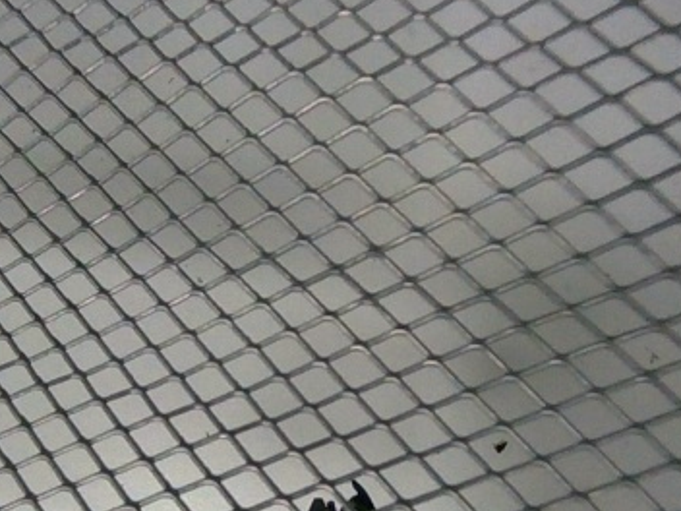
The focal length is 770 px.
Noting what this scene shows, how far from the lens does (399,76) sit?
16.6 cm

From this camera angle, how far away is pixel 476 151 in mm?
162

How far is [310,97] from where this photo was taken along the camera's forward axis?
169 millimetres

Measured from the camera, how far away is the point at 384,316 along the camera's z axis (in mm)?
159

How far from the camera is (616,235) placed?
155mm

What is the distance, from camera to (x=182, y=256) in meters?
0.151
